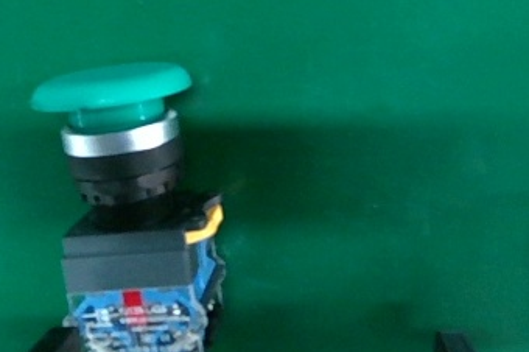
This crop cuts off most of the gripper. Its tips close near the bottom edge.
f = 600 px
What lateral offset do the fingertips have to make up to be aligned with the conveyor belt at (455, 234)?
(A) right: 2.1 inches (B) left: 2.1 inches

A

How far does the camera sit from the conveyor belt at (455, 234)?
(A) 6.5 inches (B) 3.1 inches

A

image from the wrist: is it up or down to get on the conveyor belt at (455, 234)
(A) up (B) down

A

